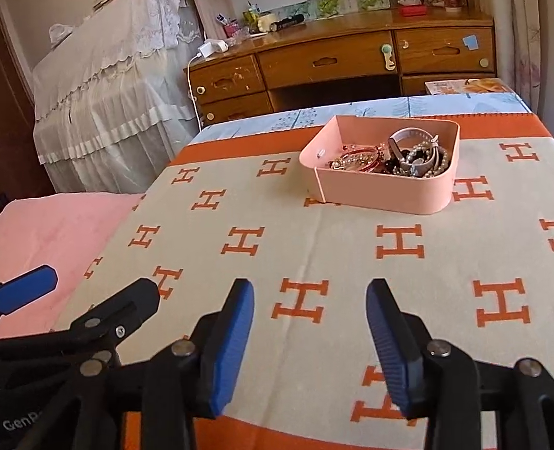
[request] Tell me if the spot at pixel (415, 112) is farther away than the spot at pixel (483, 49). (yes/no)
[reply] no
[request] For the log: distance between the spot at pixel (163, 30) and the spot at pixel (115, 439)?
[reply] about 1510 mm
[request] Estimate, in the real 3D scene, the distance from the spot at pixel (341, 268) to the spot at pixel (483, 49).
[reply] about 942 mm
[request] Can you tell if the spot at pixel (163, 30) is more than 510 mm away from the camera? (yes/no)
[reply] yes
